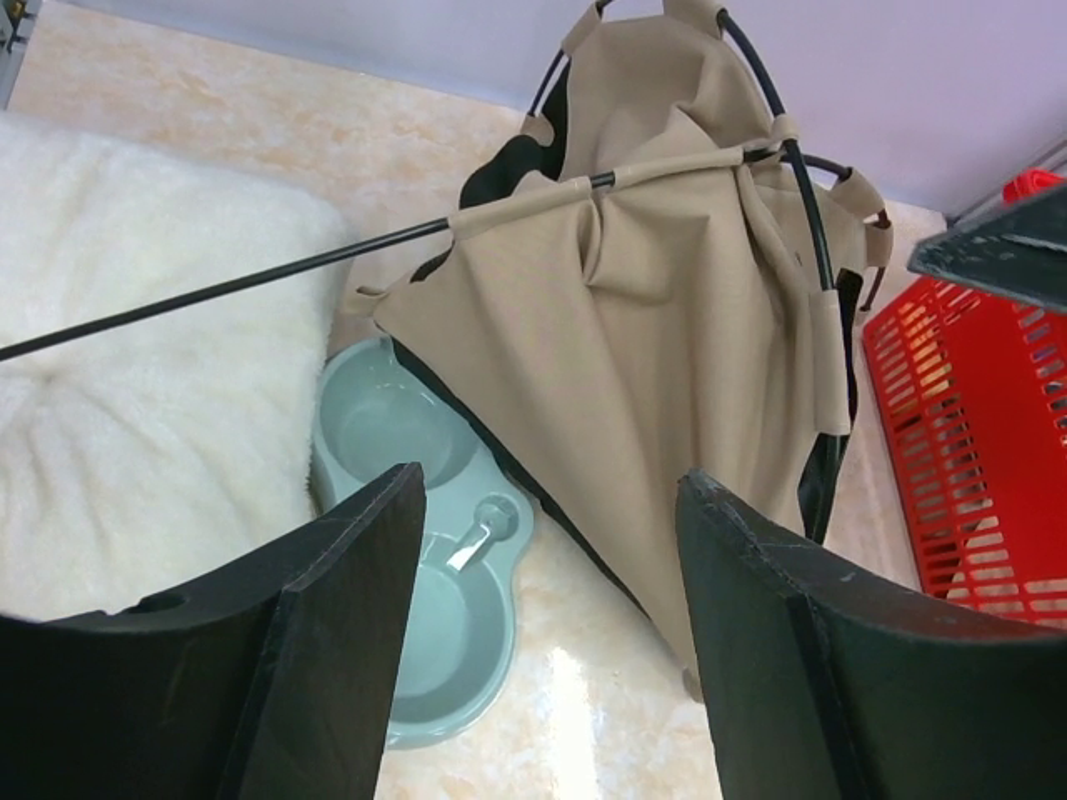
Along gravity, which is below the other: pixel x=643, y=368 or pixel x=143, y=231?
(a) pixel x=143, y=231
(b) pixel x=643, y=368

a

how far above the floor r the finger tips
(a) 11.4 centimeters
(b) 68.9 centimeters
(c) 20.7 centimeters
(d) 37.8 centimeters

d

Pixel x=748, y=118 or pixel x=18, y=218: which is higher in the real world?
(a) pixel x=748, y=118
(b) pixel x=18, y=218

a

